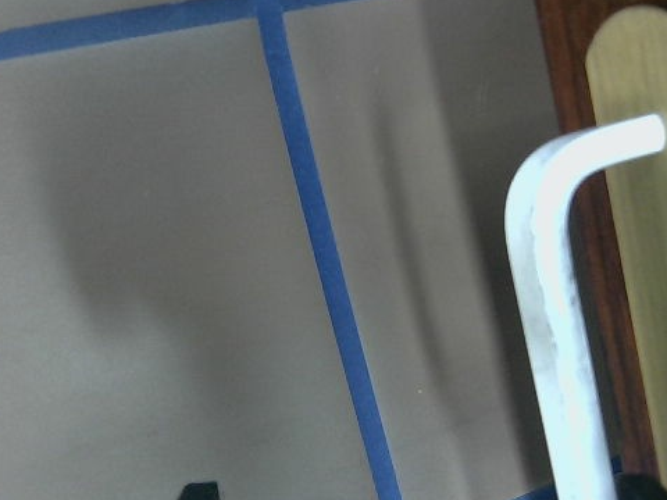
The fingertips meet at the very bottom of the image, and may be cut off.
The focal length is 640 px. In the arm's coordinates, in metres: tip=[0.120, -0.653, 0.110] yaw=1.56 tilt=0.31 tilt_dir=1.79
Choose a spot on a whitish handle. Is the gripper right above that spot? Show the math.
Whitish handle: pixel (564, 343)
Spot straight below the gripper: (316, 392)
Error right in the image ≈ 0.025 m
Error up in the image ≈ 0.040 m
Image right, in the arm's axes = (cos(yaw), sin(yaw)) = (cos(1.56), sin(1.56)) = (0.011, 1.000)
Image up, in the arm's axes = (-sin(yaw), cos(yaw)) = (-1.000, 0.011)
Move = error right × image right + error up × image up = 0.025 × (0.011, 1.000) + 0.040 × (-1.000, 0.011) = (-0.040, 0.025) m
Goal = tip + move = (0.120, -0.653) + (-0.040, 0.025) = (0.080, -0.628) m
Length of the move = √((-0.040)² + 0.025²) = 0.047 m
Lined up (within 0.02 m)? 0.047 ≥ 0.02, so no
